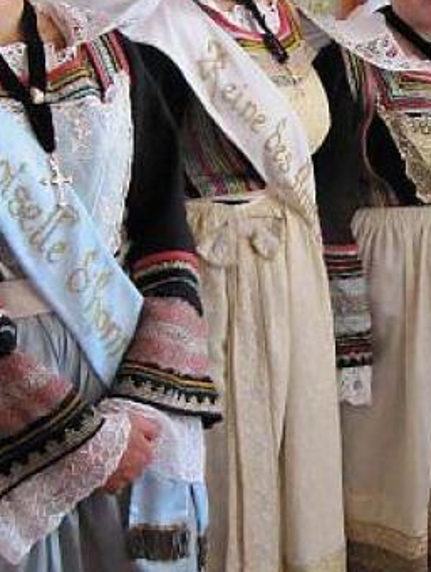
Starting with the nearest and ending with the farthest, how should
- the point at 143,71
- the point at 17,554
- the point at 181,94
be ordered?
1. the point at 17,554
2. the point at 143,71
3. the point at 181,94

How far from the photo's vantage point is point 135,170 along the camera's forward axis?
122 cm

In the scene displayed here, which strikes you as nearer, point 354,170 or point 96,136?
point 96,136

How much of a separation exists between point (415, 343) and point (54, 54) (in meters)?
0.77

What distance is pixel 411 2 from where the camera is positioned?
1.66m

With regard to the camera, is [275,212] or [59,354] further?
[275,212]

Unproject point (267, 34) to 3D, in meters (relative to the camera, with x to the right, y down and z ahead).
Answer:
(0.08, -0.37, 1.58)

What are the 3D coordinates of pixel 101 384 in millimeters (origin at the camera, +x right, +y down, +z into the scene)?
(-117, 102, 1145)

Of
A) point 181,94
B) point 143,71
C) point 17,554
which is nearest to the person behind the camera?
point 17,554

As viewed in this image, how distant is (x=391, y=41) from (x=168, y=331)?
0.73 m

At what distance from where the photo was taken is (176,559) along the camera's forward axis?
1.15 metres

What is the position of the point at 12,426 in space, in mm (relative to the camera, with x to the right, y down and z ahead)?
(-188, 131, 1045)

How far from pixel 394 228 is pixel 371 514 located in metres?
0.46

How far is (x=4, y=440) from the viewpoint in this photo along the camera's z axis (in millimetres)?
1045

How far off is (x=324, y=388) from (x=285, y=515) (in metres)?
0.20

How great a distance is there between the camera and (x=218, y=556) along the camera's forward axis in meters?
1.58

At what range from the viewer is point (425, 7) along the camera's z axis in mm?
1646

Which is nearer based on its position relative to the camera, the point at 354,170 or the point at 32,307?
the point at 32,307

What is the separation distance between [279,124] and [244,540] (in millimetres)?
595

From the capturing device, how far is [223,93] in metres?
1.47

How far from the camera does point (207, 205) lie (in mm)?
1528

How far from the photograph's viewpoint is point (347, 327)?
1.64m

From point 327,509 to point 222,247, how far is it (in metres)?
0.44
